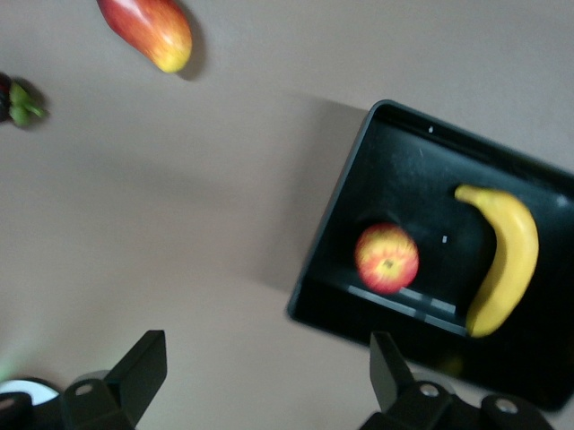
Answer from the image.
Tell me how far into the scene the point at [57, 255] sits, measured from the camera. Answer in m. ~0.496 m.
Is the point at [530, 202] less than 0.17 m out from the lens? Yes or no? No.
If I'm looking through this camera, how far away is the point at [514, 93] in m? ~0.373 m.
Need depth of the point at [524, 185] from the camera. Answer in m. ~0.402 m.
Checking: how far is the point at [89, 199] from my camera right now in m? ~0.464 m.
Which one is deeper in the image, the point at [248, 329] or the point at [177, 120]? The point at [248, 329].
In the actual world, the point at [248, 329] is how far from the point at [514, 93] in m? ~0.441 m.
